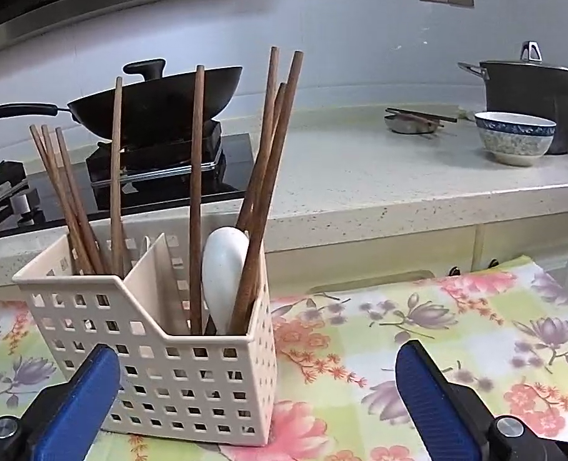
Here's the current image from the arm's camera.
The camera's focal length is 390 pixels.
(1) In terms of distance to the camera, which is greater: the spot at column 304, row 86 or the spot at column 468, row 290?
Solution: The spot at column 304, row 86
(2) How far into the scene is the spot at column 458, row 107, counting from the camera?
Solution: 956 millimetres
(3) Can you estimate how far the spot at column 348, row 153 is from the spot at column 304, row 86?
Solution: 383 millimetres
(4) Work out which of the spot at column 348, row 153 and the spot at column 513, row 361 is closer to the camera.
Solution: The spot at column 513, row 361
(5) Which is more close to camera, the spot at column 490, row 95 or the spot at column 343, row 376?
Solution: The spot at column 343, row 376
(6) In three-dimensional space, how far apart are the spot at column 468, row 290 and the spot at column 343, row 376?
Solution: 188 millimetres
(7) How distant is the spot at column 490, row 95 from the spot at column 513, row 361?
Solution: 517 millimetres
